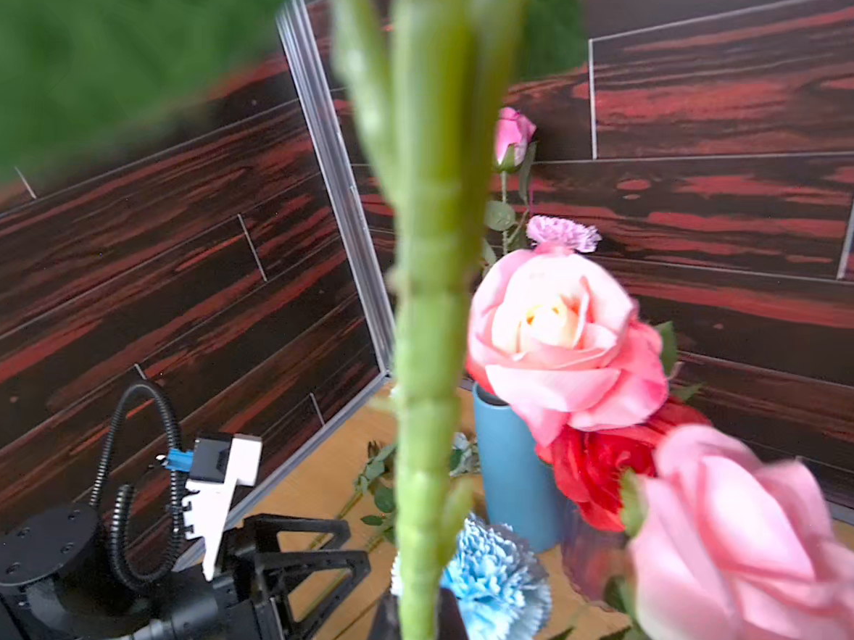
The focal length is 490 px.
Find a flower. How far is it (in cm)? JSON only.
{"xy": [563, 349], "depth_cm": 20.9}
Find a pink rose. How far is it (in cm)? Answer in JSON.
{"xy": [515, 132], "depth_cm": 51.3}
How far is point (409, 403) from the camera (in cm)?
7.1
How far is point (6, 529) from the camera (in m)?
0.612
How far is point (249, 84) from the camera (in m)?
0.730
